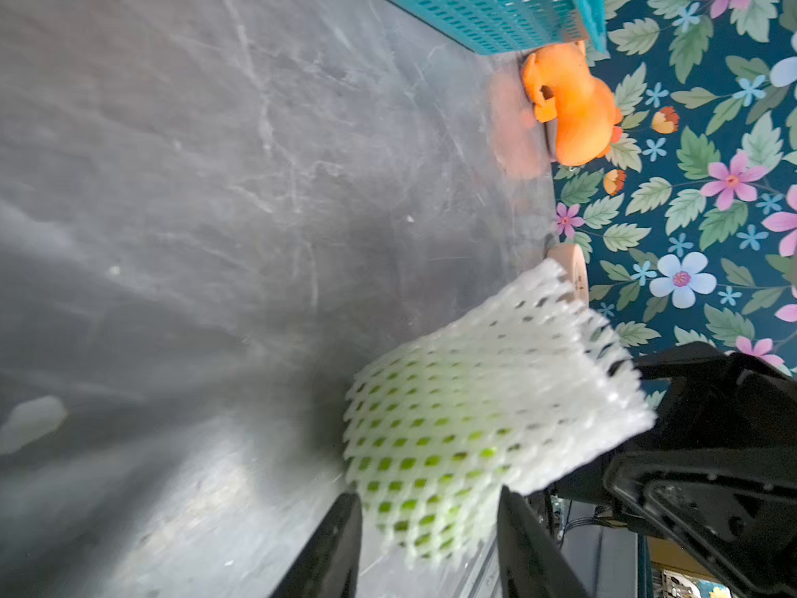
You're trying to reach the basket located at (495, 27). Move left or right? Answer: Right.
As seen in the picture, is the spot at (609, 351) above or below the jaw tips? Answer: Above.
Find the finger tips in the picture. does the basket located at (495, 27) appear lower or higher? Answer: Higher.
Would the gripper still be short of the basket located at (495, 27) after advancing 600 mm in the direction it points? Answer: No.
